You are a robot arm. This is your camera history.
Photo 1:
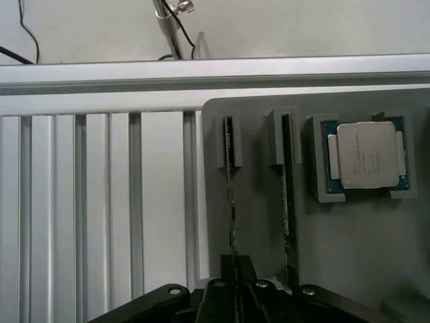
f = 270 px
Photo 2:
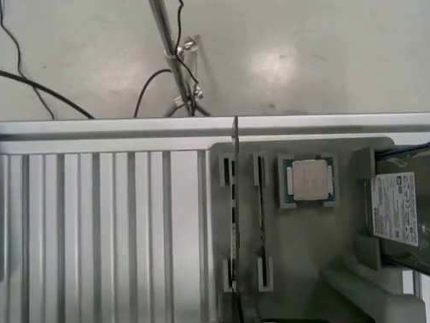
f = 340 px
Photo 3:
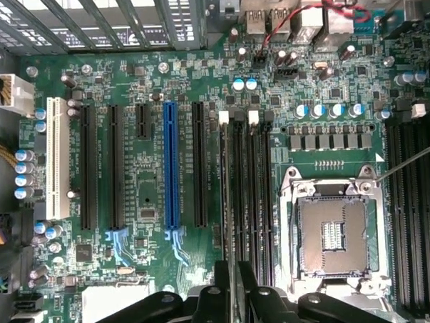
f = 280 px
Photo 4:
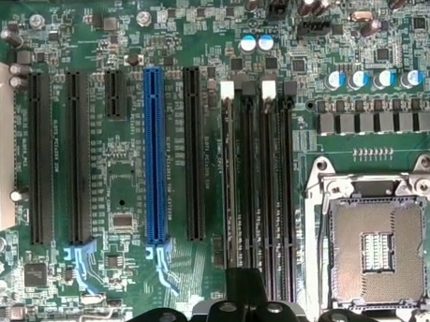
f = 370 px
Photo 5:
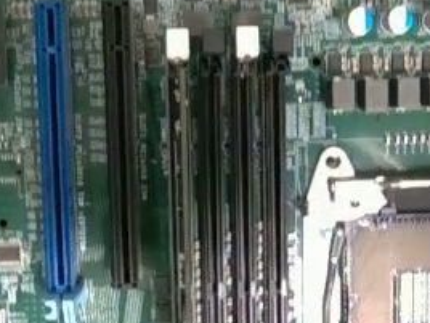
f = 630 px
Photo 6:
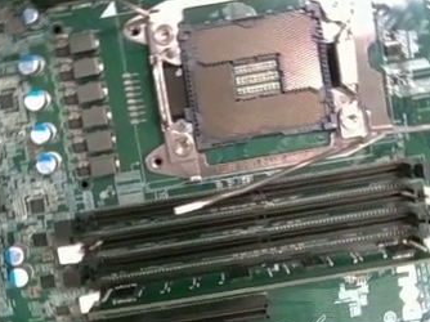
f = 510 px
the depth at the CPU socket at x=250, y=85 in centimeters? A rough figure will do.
The CPU socket at x=250, y=85 sits 21cm from the camera.
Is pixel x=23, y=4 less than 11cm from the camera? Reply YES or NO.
NO
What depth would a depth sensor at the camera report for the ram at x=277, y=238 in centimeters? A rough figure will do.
Looking through the camera, the ram at x=277, y=238 is about 21cm away.
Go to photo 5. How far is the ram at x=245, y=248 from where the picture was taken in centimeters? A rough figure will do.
The photo places the ram at x=245, y=248 at a depth of 21cm.
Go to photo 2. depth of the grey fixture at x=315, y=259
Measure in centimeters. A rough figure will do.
The distance between the lens and the grey fixture at x=315, y=259 is 37cm.
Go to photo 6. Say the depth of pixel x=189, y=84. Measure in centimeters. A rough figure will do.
Pixel x=189, y=84 sits 21cm from the camera.
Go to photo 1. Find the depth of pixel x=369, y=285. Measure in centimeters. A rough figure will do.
The estimated depth of pixel x=369, y=285 from the camera is 18cm.
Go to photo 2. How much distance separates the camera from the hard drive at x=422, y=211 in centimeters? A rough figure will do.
By my estimate, the hard drive at x=422, y=211 is 27cm from the camera.
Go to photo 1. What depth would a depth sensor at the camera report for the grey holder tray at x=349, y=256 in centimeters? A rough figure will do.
From the lens, the grey holder tray at x=349, y=256 is about 18cm away.
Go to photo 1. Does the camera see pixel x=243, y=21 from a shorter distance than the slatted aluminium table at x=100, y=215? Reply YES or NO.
NO
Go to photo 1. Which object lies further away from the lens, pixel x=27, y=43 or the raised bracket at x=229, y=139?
Of the two, pixel x=27, y=43 and the raised bracket at x=229, y=139, the farther is pixel x=27, y=43.
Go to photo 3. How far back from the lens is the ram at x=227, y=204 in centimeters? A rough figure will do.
The ram at x=227, y=204 sits 20cm from the camera.
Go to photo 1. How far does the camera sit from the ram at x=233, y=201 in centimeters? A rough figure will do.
The depth at the ram at x=233, y=201 is 17cm.
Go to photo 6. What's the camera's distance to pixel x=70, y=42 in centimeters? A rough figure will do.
Seen from the camera, pixel x=70, y=42 lies at a depth of 20cm.
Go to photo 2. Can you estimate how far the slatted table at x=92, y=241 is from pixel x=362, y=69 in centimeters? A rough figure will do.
The vector from pixel x=362, y=69 to the slatted table at x=92, y=241 has a length of 125cm.
